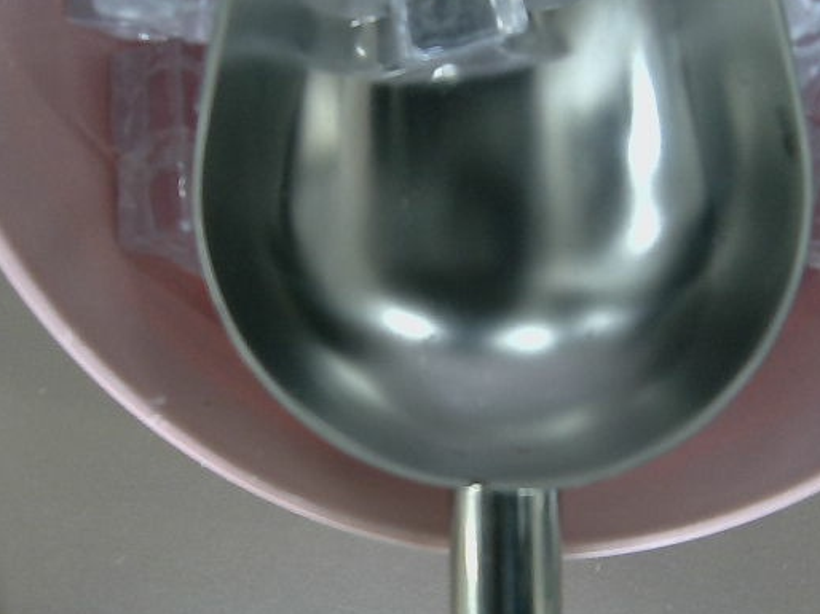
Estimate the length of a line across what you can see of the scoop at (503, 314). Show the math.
Physical size ≈ 8.7 cm
Edges: (220, 314), (785, 314)
Apparent size = 785 − 220 = 565 px
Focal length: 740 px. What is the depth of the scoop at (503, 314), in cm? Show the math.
Distance = focal length × physical size / apparent size = 740 × 8.7 / 565 = 11.4 cm
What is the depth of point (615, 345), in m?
0.118
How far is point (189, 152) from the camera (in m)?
0.156
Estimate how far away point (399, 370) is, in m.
0.119
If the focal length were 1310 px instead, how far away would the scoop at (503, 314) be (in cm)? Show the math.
Distance = focal length × physical size / apparent size = 1310 × 8.7 / 565 = 20.2 cm
